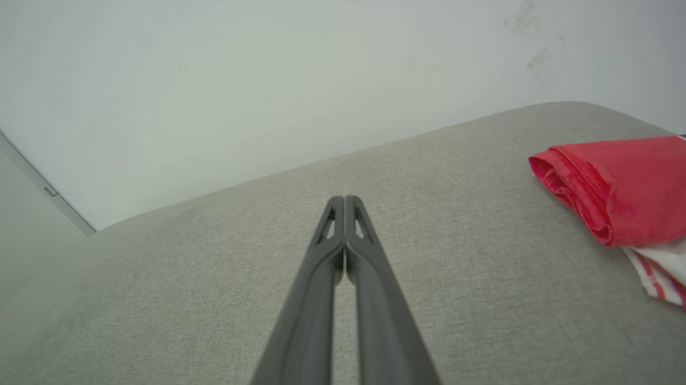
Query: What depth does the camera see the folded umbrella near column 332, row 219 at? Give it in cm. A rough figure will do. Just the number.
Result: no folded umbrella in this image
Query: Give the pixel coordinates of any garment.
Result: column 628, row 185
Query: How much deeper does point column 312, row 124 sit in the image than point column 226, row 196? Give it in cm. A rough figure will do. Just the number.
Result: 15
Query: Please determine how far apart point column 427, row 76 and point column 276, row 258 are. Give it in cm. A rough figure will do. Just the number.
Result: 51
